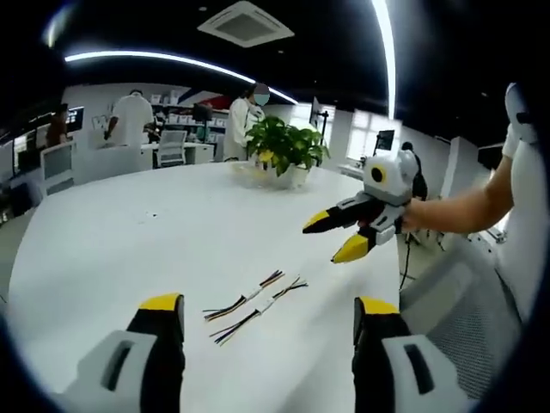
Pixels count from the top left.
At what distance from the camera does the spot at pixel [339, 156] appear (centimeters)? About 480.1cm.
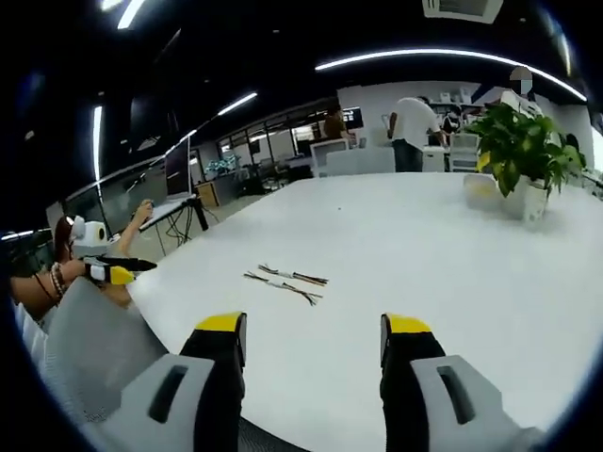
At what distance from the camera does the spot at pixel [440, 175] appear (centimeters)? About 82.9cm.
